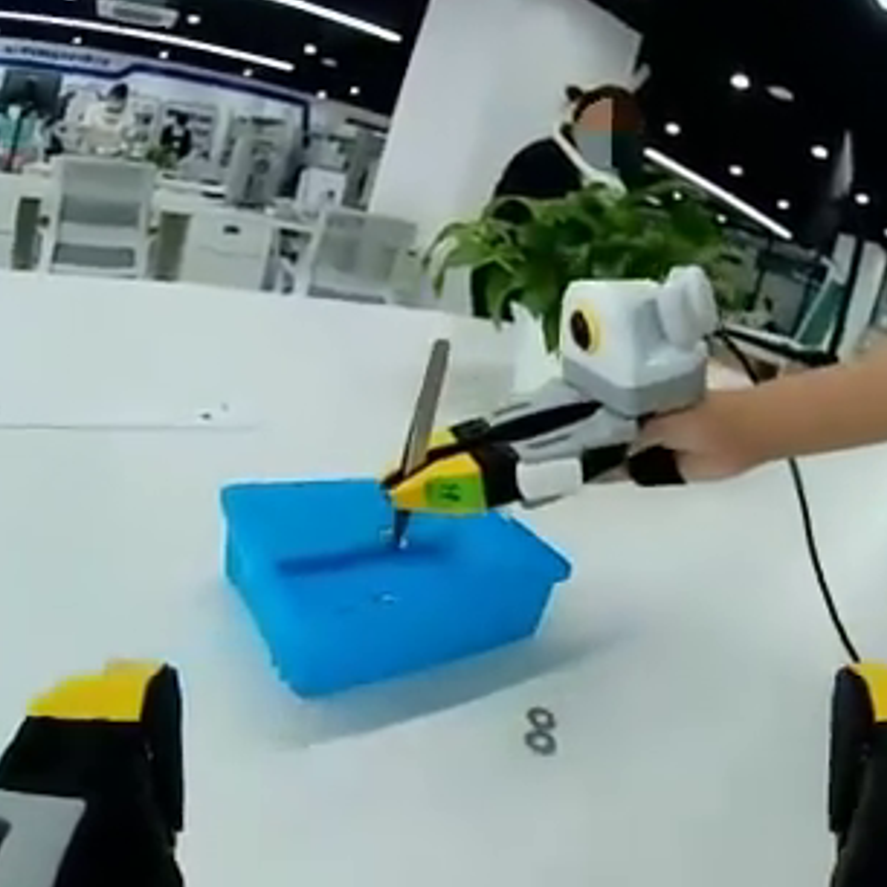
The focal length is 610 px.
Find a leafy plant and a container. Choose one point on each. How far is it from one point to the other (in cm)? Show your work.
Leafy plant: at (531, 250), depth ≈ 73.4 cm
Container: at (305, 555), depth ≈ 35.0 cm
Offset across the image ≈ 31.6 cm
Depth offset = 73.4 − 35.0 = 38.4 cm
Total distance = √(offset across the image² + depth offset²) = √(31.6² + 38.4²) = 49.7 cm
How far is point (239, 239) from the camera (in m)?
2.486
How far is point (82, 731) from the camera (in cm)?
6.4
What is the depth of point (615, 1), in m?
3.376
